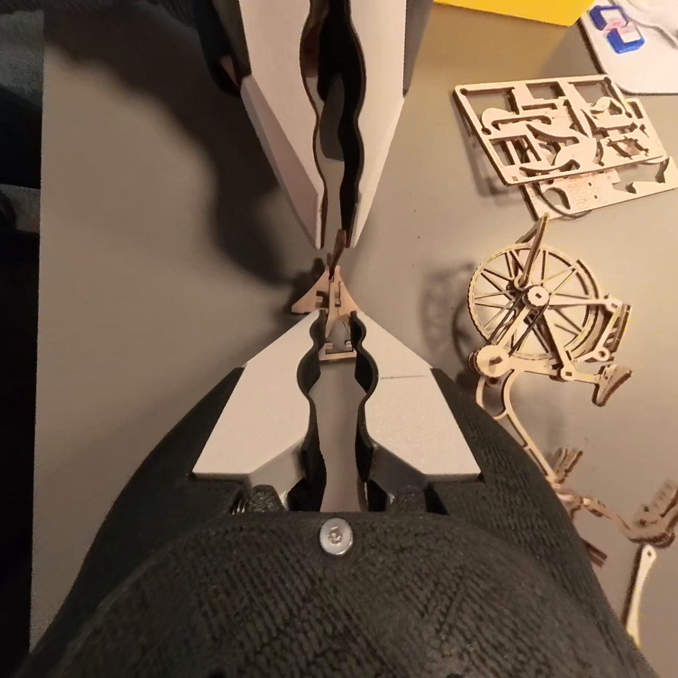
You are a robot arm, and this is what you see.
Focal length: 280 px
Q1. Okay, the surface at (648, 389) versus the surface at (179, 598): which one's closer to the camera?
A1. The surface at (179, 598)

Q2. From this vantage point, how far off is the surface at (175, 346)?
A2. About 14.4 centimeters

Q3. From the camera's point of view, how much farther is the surface at (391, 19) than the surface at (297, 415)?
A3. About 3.0 centimeters

Q4. Looking at this photo, what's the depth of the surface at (451, 463)?
A4. About 6.6 centimeters

Q5. depth from camera for the surface at (141, 492)
A5. About 6.1 centimeters

Q6. how far apart the surface at (179, 598) and the surface at (141, 492)
A6. About 2.6 centimeters

